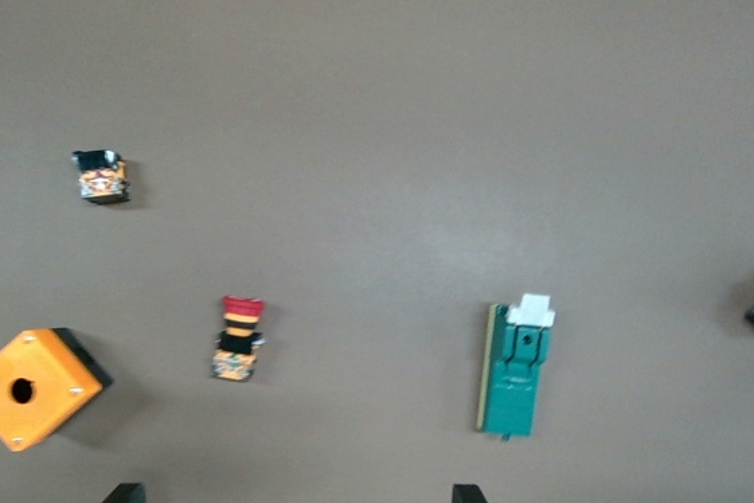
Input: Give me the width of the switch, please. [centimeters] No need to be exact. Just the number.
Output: 5
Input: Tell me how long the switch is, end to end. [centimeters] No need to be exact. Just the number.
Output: 14
